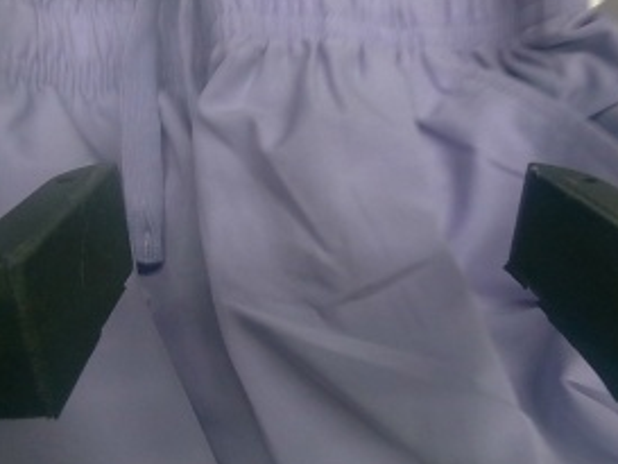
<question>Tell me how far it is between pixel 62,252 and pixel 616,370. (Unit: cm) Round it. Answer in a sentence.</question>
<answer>The distance separating pixel 62,252 and pixel 616,370 is roughly 9 centimetres.</answer>
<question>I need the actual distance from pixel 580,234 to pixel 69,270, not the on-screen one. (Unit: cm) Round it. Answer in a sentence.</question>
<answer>Measured in 3D, the distance from pixel 580,234 to pixel 69,270 is 9 centimetres.</answer>
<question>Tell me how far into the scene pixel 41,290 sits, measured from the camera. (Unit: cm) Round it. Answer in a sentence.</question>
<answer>Judging by eye, pixel 41,290 is 7 centimetres from the camera.</answer>
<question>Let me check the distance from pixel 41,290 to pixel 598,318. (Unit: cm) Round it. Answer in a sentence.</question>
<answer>The direct distance between pixel 41,290 and pixel 598,318 works out to 9 centimetres.</answer>
